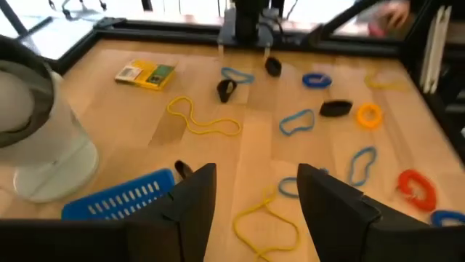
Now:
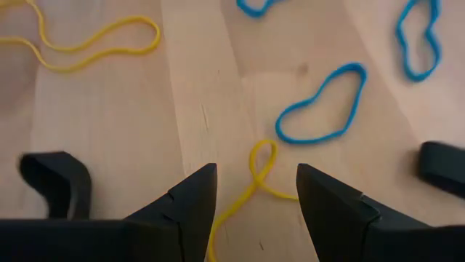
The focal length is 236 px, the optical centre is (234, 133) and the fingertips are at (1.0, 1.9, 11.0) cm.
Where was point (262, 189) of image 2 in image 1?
[264, 207]
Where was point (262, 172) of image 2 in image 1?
[267, 200]
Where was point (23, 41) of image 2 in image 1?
[183, 116]
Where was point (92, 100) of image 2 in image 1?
[204, 149]
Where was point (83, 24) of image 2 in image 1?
[208, 115]
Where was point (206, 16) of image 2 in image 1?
[263, 128]
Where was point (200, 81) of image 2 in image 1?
[252, 156]
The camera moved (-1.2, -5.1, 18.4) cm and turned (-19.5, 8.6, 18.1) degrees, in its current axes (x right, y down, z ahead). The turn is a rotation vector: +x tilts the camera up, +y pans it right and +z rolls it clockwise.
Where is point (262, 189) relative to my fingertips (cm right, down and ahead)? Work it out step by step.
Match in image 1: (264, 207)
Lens distortion: small
Corrected for the turn = (264, 207) rotated by (19.5, -8.6, -18.1) degrees = (236, 118)
Shift in y = 118 - 189 = -71 px
Pixels from centre = 118 - 133 = -15 px
Depth = (focal length * move down - pixels from centre * move ahead) / shift = (236 * (-5.1) - (-15) * 18.4) / (-71) = (-1203.6 - (-276)) / (-71) = -927.6 / (-71) = 13.1 cm
Right of the camera = (x - centre x) * depth / focal length = (262 - 234) * 13.1 / 236 = 1.6 cm
Down from the camera = (y - centre y) * depth / focal length = (189 - 133) * 13.1 / 236 = 3.1 cm
From the fingertips = (right, down, depth) - fingertips = (1.6, 3.1, 13.1) - (1.0, 1.9, 11.0) = (0.6, 1.2, 2.1) cm
Between the fingers? no
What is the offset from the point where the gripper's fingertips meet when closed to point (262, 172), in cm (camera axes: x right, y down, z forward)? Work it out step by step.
Match in image 1: (267, 200)
Lens distortion: small
Corrected for the turn = (267, 200) rotated by (19.5, -8.6, -18.1) degrees = (237, 111)
Shift in y = 111 - 172 = -61 px
Pixels from centre = 111 - 133 = -22 px
Depth = (focal length * move down - pixels from centre * move ahead) / shift = (236 * (-5.1) - (-22) * 18.4) / (-61) = (-1203.6 - (-404.8)) / (-61) = -798.8 / (-61) = 13.1 cm
Right of the camera = (x - centre x) * depth / focal length = (262 - 234) * 13.1 / 236 = 1.6 cm
Down from the camera = (y - centre y) * depth / focal length = (172 - 133) * 13.1 / 236 = 2.2 cm
From the fingertips = (right, down, depth) - fingertips = (1.6, 2.2, 13.1) - (1.0, 1.9, 11.0) = (0.6, 0.3, 2.1) cm
Between the fingers? no
